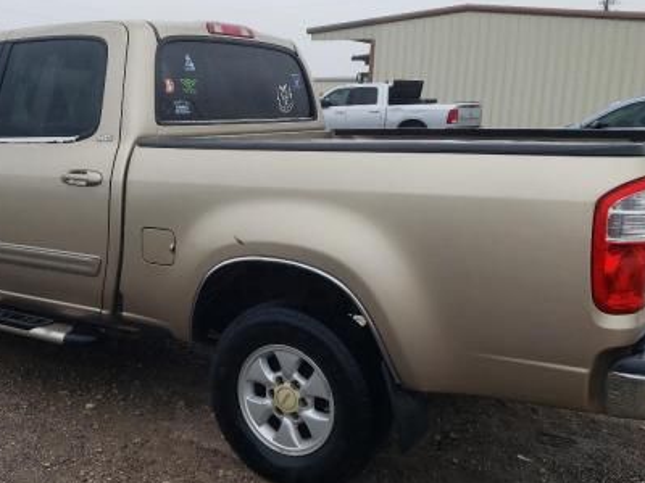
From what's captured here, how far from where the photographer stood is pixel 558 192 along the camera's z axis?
2.60 m

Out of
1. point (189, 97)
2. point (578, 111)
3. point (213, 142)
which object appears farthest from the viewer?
point (578, 111)

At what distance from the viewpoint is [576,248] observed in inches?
102

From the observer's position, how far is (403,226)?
2852mm

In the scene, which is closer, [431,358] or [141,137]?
[431,358]

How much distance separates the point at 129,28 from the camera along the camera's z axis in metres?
3.83

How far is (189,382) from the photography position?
4583mm

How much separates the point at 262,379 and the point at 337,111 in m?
16.7

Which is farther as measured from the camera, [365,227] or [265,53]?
[265,53]

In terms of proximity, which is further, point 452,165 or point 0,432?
point 0,432

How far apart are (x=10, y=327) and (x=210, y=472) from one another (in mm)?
1289

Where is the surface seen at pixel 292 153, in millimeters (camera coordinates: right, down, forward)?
(-115, -334, 3126)

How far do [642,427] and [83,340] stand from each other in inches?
111

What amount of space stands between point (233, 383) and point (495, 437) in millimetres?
1445

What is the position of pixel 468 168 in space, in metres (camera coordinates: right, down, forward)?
(0.47, -0.24, 2.74)

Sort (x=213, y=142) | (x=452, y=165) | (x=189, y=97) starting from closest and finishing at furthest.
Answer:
1. (x=452, y=165)
2. (x=213, y=142)
3. (x=189, y=97)

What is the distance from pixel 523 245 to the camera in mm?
2660

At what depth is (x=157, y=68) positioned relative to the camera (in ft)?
12.6

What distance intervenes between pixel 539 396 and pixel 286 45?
2865 millimetres

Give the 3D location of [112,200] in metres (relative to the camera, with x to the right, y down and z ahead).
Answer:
(-0.93, -0.18, 3.56)

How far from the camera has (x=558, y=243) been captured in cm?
260

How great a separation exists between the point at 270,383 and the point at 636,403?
4.50ft

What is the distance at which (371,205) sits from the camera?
2.91 metres
